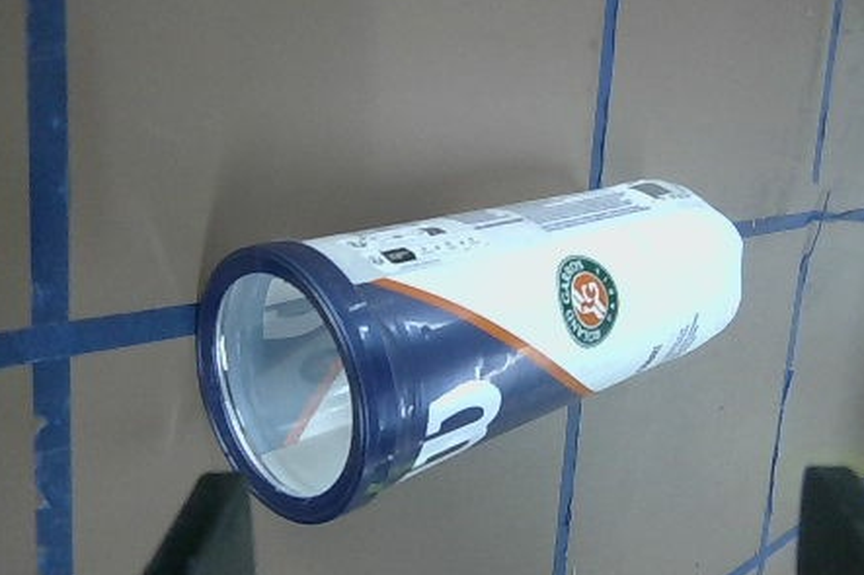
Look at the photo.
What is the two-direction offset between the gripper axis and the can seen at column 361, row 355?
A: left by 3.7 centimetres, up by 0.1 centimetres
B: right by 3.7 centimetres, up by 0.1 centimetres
A
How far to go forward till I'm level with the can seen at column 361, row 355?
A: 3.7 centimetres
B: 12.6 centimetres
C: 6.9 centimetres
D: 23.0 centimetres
C
